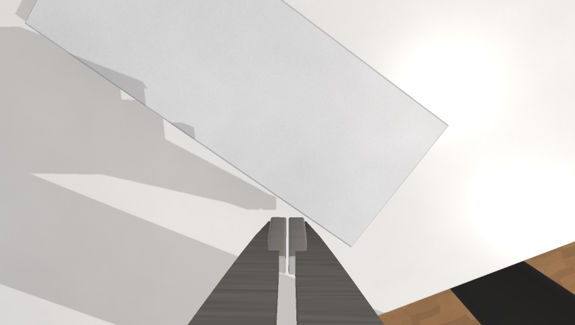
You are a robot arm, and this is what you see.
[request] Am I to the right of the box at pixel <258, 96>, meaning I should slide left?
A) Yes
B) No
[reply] A
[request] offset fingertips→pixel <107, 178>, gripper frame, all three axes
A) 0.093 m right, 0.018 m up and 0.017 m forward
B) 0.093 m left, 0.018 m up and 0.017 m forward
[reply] B
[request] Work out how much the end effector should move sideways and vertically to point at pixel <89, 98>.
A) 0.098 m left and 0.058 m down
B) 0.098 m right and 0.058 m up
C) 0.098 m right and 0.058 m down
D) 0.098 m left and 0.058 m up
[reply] D
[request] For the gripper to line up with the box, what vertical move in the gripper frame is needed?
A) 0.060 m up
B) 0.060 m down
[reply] A
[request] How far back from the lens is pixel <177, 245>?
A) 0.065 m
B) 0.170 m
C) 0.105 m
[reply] B
